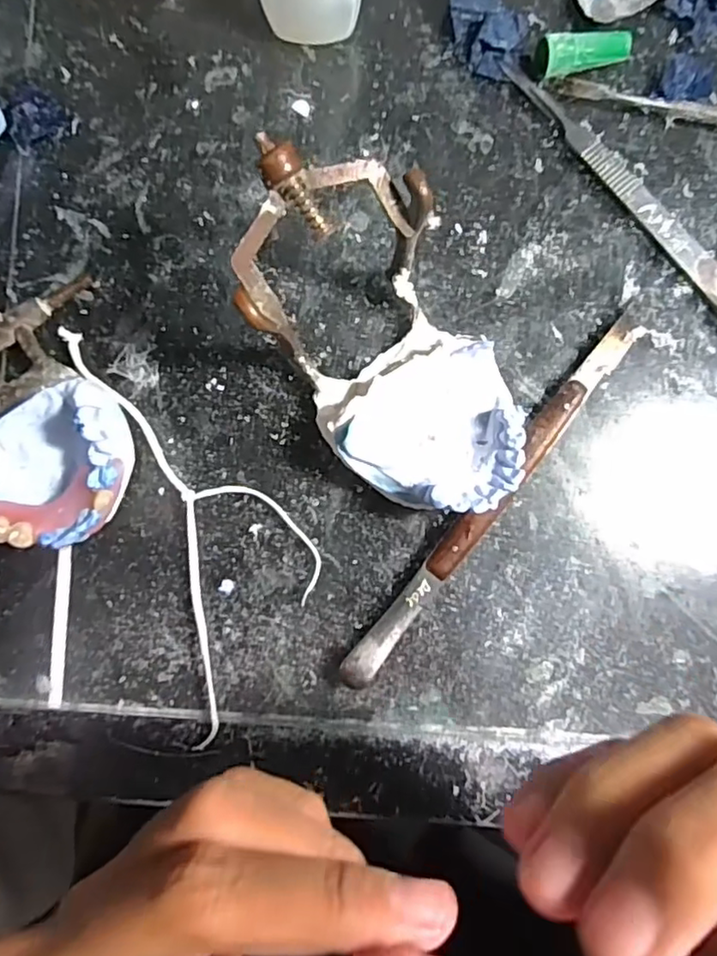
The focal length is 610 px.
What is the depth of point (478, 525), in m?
0.211
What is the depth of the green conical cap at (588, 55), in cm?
22.1
